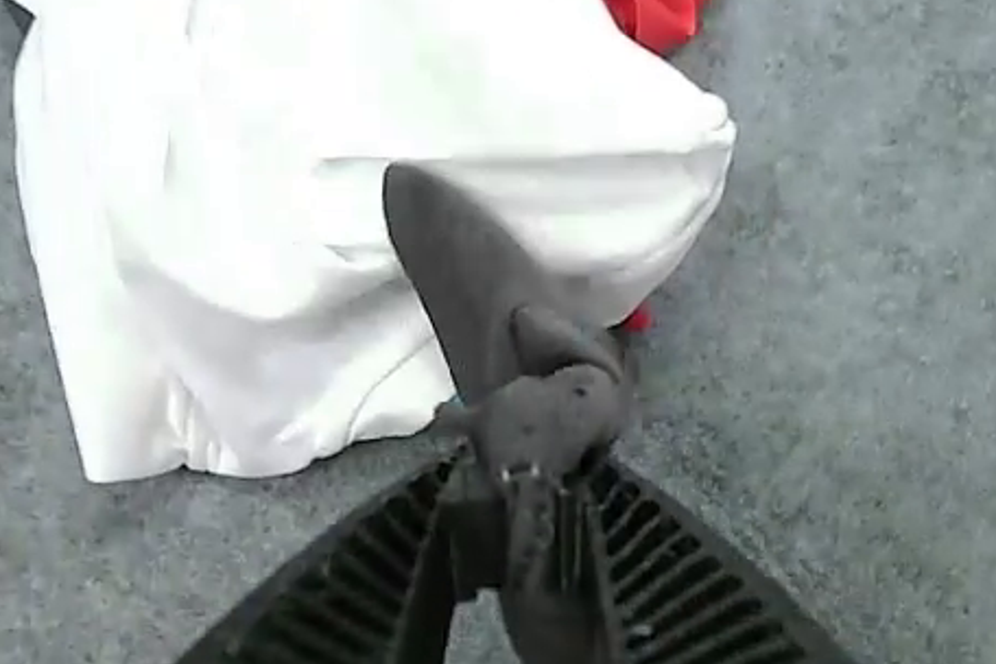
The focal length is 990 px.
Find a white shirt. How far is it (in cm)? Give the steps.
Pixel: (287, 77)
Endpoints: (16, 155), (600, 0)
Size in pixels = sqrt((600 - 16)^2 + (155 - 0)^2) = 604 px
Real size: about 16.6 cm
Distance from the camera = focal length * real size / size in pixels = 990 * 16.6 / 604 = 27.2 cm
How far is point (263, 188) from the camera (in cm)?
25.6
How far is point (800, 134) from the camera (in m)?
0.339
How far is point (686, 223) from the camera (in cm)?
26.4
